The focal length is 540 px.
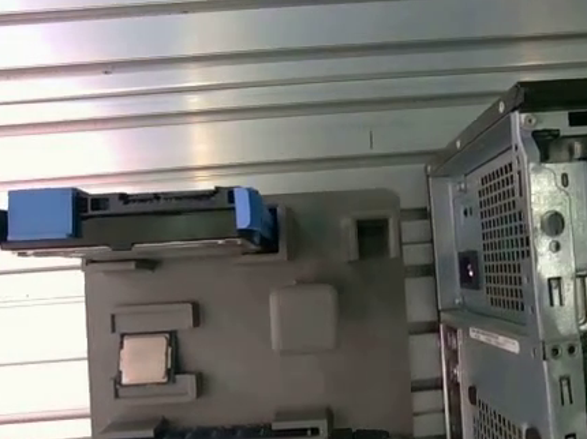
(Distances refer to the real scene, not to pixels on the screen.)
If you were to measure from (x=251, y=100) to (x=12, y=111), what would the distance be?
0.555 ft

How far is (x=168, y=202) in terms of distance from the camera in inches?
8.90

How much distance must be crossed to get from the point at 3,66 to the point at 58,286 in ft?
0.53

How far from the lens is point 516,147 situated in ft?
0.71

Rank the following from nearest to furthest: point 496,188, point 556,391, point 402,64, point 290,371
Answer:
point 556,391
point 496,188
point 290,371
point 402,64

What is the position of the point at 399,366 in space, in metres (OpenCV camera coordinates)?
(0.073, 0.101, 0.363)

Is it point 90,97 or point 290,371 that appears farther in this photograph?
point 90,97

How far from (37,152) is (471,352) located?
1.047ft

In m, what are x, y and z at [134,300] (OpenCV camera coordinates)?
(-0.107, 0.055, 0.369)

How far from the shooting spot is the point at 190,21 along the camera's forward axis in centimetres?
39.5

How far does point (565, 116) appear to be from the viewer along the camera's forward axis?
0.21m

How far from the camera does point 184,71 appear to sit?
0.39 m

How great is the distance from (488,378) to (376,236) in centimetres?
12.1

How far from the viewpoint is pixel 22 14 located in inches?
15.81

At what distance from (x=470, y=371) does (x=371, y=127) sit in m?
0.18

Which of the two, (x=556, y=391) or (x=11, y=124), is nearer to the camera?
(x=556, y=391)

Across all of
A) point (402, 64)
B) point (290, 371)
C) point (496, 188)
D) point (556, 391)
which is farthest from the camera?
point (402, 64)

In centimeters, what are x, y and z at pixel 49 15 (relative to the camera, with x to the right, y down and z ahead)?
(-17.3, -14.5, 40.0)

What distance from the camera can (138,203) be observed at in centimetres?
22.7

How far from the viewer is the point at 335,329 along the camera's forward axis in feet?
0.75

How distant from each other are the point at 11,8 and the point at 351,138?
0.26 m

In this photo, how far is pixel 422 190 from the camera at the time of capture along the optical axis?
1.243 feet
